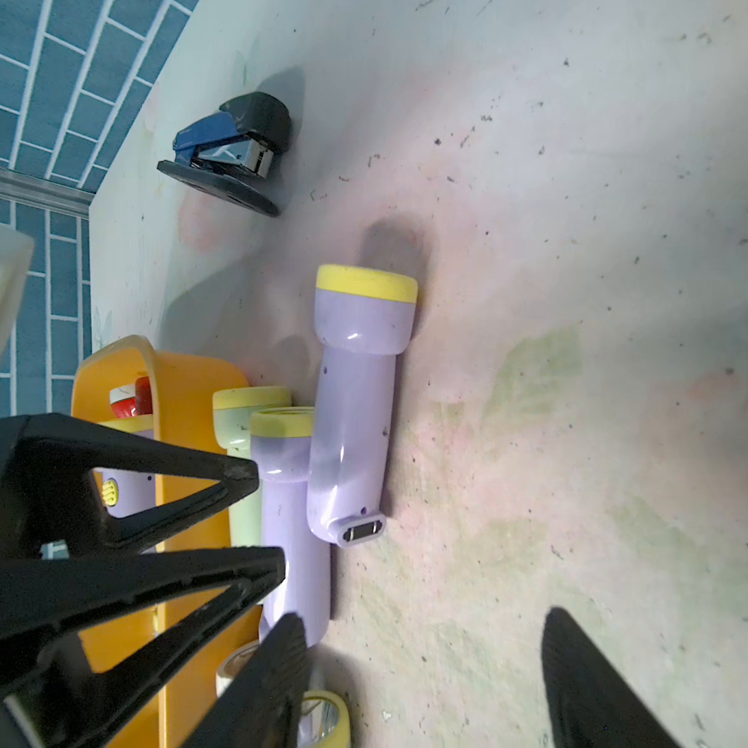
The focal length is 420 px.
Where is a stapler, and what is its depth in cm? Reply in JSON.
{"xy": [225, 151], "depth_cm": 29.4}
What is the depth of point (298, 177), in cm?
27.9
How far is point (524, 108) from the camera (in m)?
0.171
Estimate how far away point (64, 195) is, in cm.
68.6
